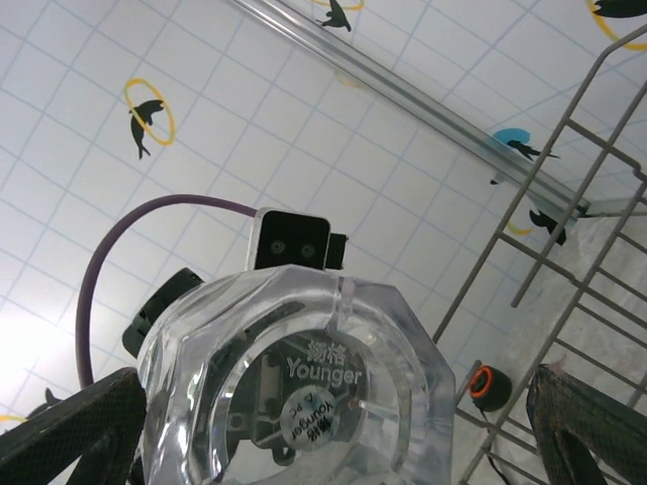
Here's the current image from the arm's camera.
I wonder if the point at x=555, y=101 is further away from the camera than the point at x=540, y=414. Answer yes or no.
=> yes
Next, the distance between the point at x=512, y=462 and the point at x=129, y=179.
=> 667 mm
which is nearer, the point at x=365, y=128 or the point at x=382, y=444
=> the point at x=382, y=444
How far into the scene is the point at x=512, y=462, counting from the camera?
=> 468 mm
how far is it the point at x=113, y=19 to the point at x=382, y=444
=> 746 mm
The point at x=113, y=19 — depth?
=> 611 mm
